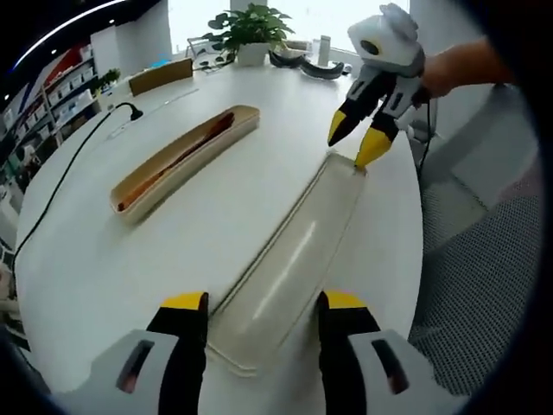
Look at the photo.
<question>Distance of the lid @ x=289, y=264 from camera < 0.055 m? Yes or no?</question>
<answer>No</answer>
<question>How far is the point at x=315, y=137 from where the picture was taken (meters)?</question>
<answer>0.25</answer>
<question>depth from camera for the point at x=262, y=150
Give it in meters.</question>
<answer>0.22</answer>
<question>From this vantage point, how far off is the point at x=380, y=201 (meters)?</question>
<answer>0.18</answer>
<question>Answer this for the image: the point at x=219, y=84 closer to the camera than the point at x=182, y=176? Yes or no?</question>
<answer>No</answer>
<question>I'd like to know the distance between the lid @ x=289, y=264 and the point at x=397, y=118. Give it in meters.</question>
<answer>0.17</answer>
<question>Need to know if the point at x=397, y=118 is further from the camera than the point at x=224, y=144. Yes or no?</question>
<answer>No</answer>
